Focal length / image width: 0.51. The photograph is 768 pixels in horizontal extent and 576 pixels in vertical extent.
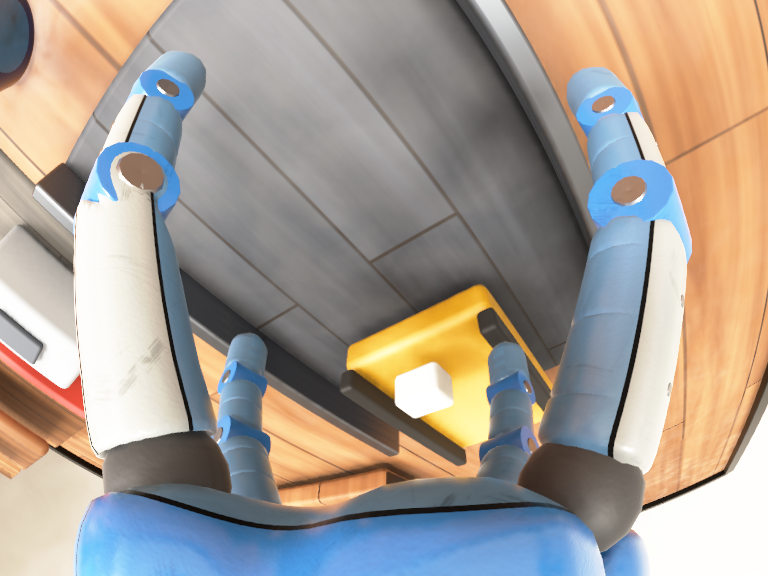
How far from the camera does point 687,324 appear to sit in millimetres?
289

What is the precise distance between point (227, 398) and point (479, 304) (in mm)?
139

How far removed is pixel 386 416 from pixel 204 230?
0.168m

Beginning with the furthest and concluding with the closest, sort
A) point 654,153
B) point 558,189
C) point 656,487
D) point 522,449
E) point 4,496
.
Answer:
1. point 4,496
2. point 656,487
3. point 558,189
4. point 522,449
5. point 654,153

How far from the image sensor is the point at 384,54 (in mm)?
152

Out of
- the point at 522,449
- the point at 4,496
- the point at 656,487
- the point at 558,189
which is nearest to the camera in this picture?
the point at 522,449

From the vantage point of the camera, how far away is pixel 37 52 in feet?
0.462

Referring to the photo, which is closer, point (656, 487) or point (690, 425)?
point (690, 425)

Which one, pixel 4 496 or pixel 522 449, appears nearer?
pixel 522 449

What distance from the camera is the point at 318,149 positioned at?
0.184 m

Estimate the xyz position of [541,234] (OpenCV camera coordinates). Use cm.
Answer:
(9.1, -3.1, 21.5)

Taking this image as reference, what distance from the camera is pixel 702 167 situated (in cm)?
18.9

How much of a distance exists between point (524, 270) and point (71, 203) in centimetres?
27.8

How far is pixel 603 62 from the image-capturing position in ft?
0.515

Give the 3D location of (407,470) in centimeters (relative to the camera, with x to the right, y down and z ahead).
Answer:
(3.1, 24.4, 48.8)

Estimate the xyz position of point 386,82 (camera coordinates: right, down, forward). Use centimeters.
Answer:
(0.1, -9.2, 16.1)

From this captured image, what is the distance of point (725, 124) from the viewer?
0.166 metres

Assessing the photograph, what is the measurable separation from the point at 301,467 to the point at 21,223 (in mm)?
442

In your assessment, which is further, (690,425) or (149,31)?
(690,425)

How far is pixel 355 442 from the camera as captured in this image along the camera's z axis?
1.406 feet

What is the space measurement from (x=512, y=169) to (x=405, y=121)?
0.197ft

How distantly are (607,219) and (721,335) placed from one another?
40.0 centimetres

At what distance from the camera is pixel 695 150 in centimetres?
18.2
